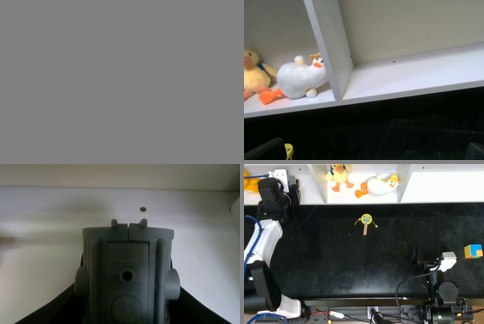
Prompt: Is the yellow duck near (251, 73) less than 40 inches away from the gripper tips or not?
Response: yes

